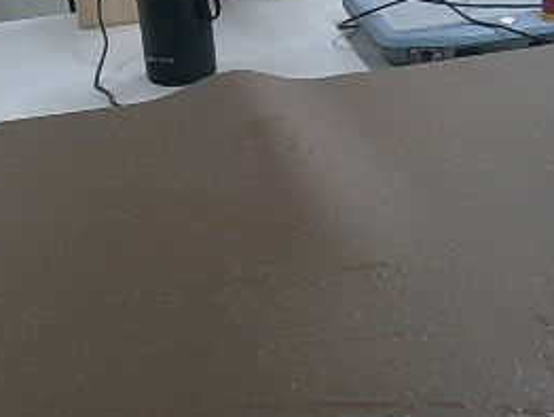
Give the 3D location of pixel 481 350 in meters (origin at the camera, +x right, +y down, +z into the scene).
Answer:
(0.071, 0.049, 0.343)

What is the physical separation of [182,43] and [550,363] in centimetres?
66.7

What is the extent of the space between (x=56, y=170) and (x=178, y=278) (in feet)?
0.469

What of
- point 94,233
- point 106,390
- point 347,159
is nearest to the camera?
point 106,390

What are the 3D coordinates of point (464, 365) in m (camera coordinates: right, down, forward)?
(0.063, 0.053, 0.336)

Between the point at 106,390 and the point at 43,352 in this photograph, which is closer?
the point at 106,390

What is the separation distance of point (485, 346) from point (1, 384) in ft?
0.557

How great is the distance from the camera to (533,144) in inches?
19.63

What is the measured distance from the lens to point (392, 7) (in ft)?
3.369

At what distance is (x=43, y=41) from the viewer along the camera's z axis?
1135 mm

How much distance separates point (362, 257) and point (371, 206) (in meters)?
0.047

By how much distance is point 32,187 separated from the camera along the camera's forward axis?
49.8 centimetres

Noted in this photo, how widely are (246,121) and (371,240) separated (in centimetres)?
15.3

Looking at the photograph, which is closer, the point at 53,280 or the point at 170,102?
the point at 53,280

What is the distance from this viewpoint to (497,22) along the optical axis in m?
0.947

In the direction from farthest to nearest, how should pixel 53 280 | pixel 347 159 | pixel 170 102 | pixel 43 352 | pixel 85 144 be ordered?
pixel 170 102 → pixel 85 144 → pixel 347 159 → pixel 53 280 → pixel 43 352

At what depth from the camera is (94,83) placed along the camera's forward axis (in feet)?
3.219

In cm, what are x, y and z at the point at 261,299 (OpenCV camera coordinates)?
(-0.6, 3.5, 38.4)

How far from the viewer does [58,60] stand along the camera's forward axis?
3.504 feet

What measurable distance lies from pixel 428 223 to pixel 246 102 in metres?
0.175

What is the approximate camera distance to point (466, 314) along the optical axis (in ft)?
1.193

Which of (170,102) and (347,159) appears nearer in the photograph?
(347,159)

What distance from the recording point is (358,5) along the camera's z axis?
1059 mm
